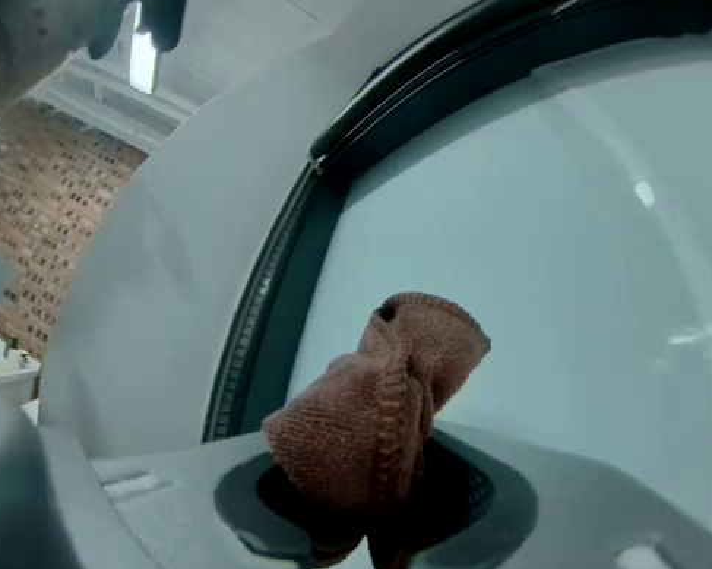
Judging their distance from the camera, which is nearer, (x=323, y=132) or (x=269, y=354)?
(x=269, y=354)

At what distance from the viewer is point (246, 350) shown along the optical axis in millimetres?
279

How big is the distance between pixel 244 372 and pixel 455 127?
453 mm

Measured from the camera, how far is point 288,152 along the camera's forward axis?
0.491m

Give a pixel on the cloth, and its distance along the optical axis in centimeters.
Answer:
(376, 420), 5.7 centimeters

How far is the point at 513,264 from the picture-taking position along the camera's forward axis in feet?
0.432

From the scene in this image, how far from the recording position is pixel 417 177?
283 millimetres

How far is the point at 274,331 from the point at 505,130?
391mm

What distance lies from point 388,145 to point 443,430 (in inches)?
17.45

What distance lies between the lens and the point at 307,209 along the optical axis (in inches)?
15.63

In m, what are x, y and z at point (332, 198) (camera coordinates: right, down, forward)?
(-0.048, -0.174, 0.436)

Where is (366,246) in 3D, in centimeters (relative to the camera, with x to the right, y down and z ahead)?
(1.4, -5.3, 30.3)

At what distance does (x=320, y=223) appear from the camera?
407 millimetres

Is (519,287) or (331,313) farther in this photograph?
(331,313)

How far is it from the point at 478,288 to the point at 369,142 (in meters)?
0.348

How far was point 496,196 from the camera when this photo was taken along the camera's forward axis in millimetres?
168

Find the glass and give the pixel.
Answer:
[566,268]

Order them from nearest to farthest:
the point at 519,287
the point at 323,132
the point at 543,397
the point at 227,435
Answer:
the point at 543,397 → the point at 519,287 → the point at 227,435 → the point at 323,132

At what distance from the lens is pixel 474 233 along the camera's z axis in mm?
171
